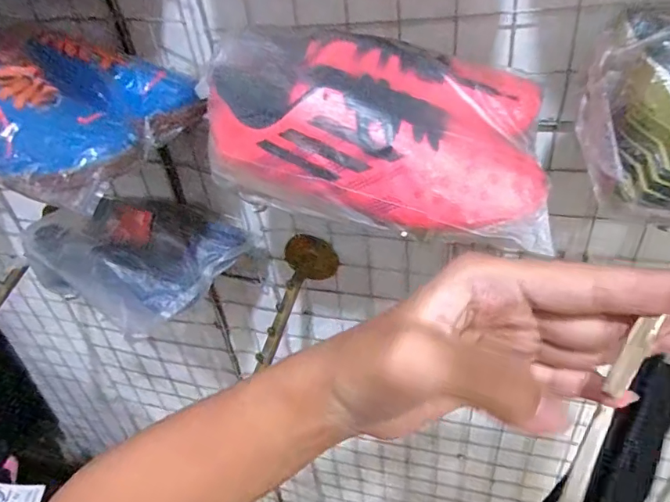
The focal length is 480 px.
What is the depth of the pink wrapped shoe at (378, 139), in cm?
36.4
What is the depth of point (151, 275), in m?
0.53
